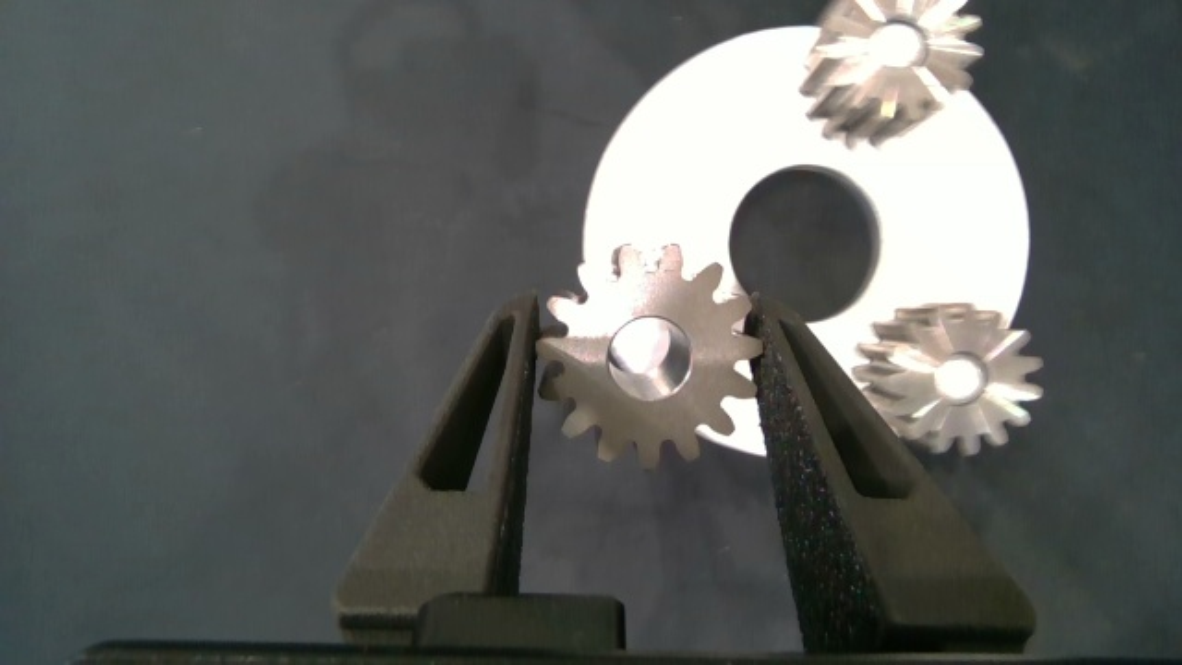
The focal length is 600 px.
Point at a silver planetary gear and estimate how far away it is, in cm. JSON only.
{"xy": [630, 394], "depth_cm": 10.9}
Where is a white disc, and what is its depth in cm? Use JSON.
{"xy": [715, 130], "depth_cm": 19.1}
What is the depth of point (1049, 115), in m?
0.193
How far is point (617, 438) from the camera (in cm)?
11.0
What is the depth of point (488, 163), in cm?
20.3
